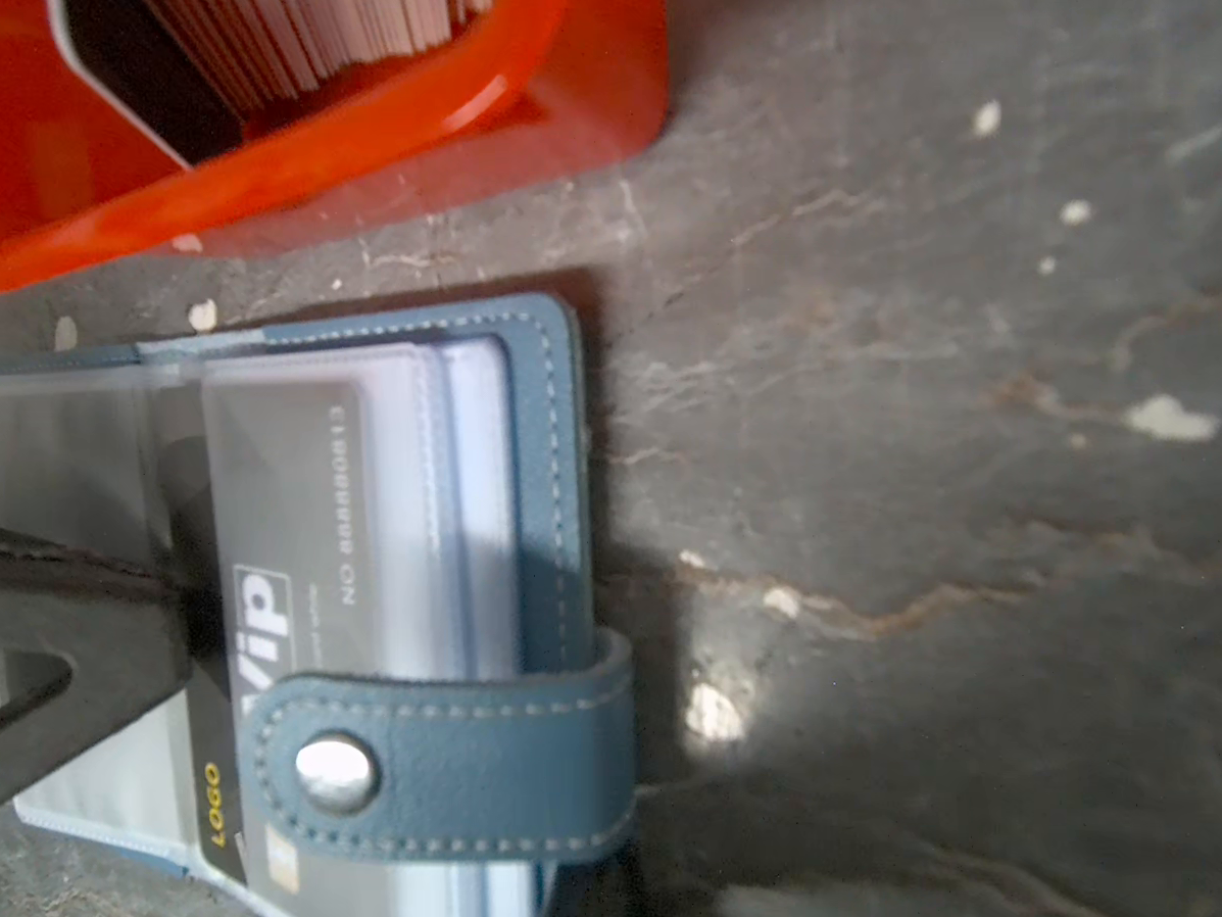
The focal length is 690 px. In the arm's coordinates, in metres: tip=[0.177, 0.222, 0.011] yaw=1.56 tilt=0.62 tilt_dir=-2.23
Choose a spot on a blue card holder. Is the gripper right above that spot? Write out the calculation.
Blue card holder: pixel (548, 471)
Where the gripper would land: (606, 865)
Gap right in the image ≈ -0.005 m
Gap up in the image ≈ 0.053 m
Image right, in the arm's axes = (cos(yaw), sin(yaw)) = (cos(1.56), sin(1.56)) = (0.011, 1.000)
Image up, in the arm's axes = (-sin(yaw), cos(yaw)) = (-1.000, 0.011)
Move = gap right × image right + gap up × image up = -0.005 × (0.011, 1.000) + 0.053 × (-1.000, 0.011) = (-0.053, -0.004) m
New position = tip + move = (0.177, 0.222) + (-0.053, -0.004) = (0.124, 0.218) m
Length of the move = √((-0.053)² + (-0.004)²) = 0.053 m
Lined up (within 0.02 m)? 0.053 ≥ 0.02, so no
